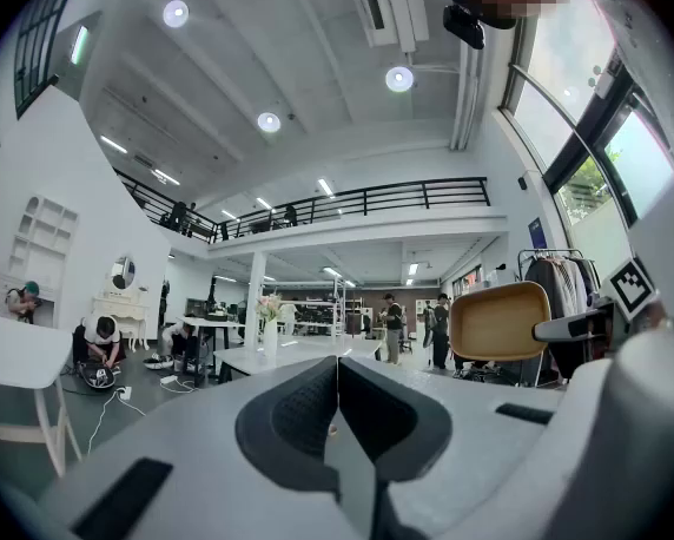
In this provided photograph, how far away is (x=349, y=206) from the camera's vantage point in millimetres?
3732

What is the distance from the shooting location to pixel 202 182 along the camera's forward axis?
5621 mm

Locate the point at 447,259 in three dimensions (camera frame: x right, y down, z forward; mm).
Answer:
(3367, -307, 4941)

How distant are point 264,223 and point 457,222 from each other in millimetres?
4497

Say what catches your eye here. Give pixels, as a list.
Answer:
- container (499, 322)

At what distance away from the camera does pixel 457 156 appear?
10.990 feet

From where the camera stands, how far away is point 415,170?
12.842ft

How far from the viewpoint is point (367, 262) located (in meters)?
5.265

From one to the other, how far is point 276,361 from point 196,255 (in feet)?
17.416

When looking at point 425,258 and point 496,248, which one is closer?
point 496,248

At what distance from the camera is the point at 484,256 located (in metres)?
3.521

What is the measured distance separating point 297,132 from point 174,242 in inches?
182.04

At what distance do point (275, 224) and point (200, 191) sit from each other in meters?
4.770

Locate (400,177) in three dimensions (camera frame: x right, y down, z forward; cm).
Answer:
(162.5, -238.3, 414.2)

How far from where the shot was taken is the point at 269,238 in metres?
3.901

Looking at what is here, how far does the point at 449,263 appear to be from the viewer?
5.295 m

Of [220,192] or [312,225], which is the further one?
[220,192]

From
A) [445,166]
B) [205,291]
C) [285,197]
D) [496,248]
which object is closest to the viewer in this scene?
[496,248]
